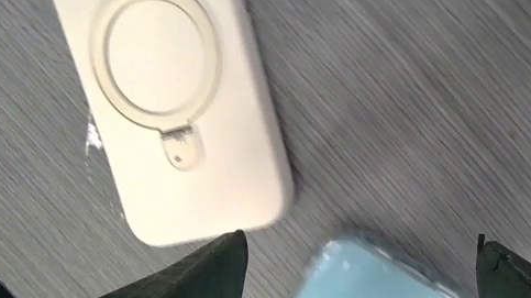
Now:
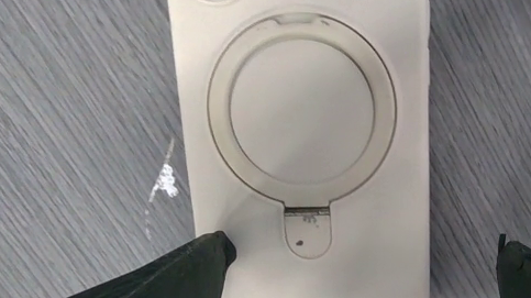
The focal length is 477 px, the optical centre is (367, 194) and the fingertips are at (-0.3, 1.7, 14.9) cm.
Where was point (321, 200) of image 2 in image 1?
[184, 121]
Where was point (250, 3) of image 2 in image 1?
out of view
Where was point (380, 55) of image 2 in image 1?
out of view
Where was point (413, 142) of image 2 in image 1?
[237, 57]
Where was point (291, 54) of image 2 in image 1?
[137, 14]
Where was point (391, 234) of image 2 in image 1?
[240, 137]
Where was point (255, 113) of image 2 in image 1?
[125, 66]
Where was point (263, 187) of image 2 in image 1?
[143, 120]
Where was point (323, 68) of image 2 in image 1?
[160, 18]
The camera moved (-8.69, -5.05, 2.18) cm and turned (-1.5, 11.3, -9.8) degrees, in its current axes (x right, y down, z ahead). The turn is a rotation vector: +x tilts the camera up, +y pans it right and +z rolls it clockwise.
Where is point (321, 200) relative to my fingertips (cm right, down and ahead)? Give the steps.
Match in image 1: (184, 121)
Lens distortion: small
Without the rotation = (184, 121) rotated by (1.5, -11.3, 9.8) degrees = (83, 58)
Disparity in x = 83 - 321 = -238 px
Pixels from centre = 83 - 367 = -284 px
Depth = (focal length × move right - pixels from centre × move ahead) / disparity = (477 × (-8.69) - (-284) × 2.18) / (-238) = (-4145.13 - (-619.12)) / (-238) = -3526.01 / (-238) = 14.8 cm
Right of the camera = (x - centre x) × depth / focal length = (321 - 367) × 14.8 / 477 = -1.4 cm
Down from the camera = (y - centre y) × depth / focal length = (200 - 194) × 14.8 / 477 = 0.2 cm
From the fingertips = (right, down, depth) - fingertips = (-1.4, 0.2, 14.8) - (-0.3, 1.7, 14.9) = (-1.1, -1.5, -0.1) cm
Between the fingers? maybe
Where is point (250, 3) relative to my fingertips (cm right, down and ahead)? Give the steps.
Match in image 1: out of view, so can't triangulate
Depth ≈ 13.5 cm
Right of the camera = (x - centre x) × depth / focal length = (250 - 367) × 13.5 / 477 = -3.3 cm
Down from the camera = (y - centre y) × depth / focal length = (3 - 194) × 13.5 / 477 = -5.4 cm
From the fingertips = (right, down, depth) - fingertips = (-3.3, -5.4, 13.5) - (-0.3, 1.7, 14.9) = (-3.0, -7.1, -1.4) cm
Between the fingers? no
